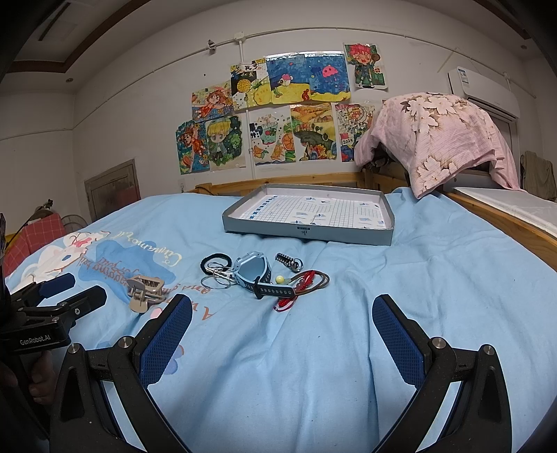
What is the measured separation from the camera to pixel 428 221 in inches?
13.39

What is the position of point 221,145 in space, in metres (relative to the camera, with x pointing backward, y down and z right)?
(-1.286, -0.592, -0.384)

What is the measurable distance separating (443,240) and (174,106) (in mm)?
1693

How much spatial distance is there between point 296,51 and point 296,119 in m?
0.505

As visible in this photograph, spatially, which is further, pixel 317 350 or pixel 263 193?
pixel 263 193

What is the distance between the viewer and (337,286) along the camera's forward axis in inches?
9.89

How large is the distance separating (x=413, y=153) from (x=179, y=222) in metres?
0.644

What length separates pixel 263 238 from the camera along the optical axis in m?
0.432

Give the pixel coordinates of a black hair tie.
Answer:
[215,262]

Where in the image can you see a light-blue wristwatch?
[253,274]

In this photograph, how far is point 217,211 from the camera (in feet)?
1.730

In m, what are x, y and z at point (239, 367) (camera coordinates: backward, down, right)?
(-0.156, 0.113, -0.035)

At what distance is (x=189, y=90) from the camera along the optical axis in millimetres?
1167

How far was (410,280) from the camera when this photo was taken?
218 mm

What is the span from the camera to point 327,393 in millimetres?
128

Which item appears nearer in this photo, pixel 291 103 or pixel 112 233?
pixel 112 233

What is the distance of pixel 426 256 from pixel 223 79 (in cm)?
150.1

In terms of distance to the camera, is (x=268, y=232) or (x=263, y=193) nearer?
(x=268, y=232)

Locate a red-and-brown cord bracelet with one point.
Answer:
[306, 282]

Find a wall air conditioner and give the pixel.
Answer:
(484, 87)

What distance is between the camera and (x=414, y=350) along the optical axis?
2.38 inches

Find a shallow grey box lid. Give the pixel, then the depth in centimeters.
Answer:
(306,235), 39.5 centimeters
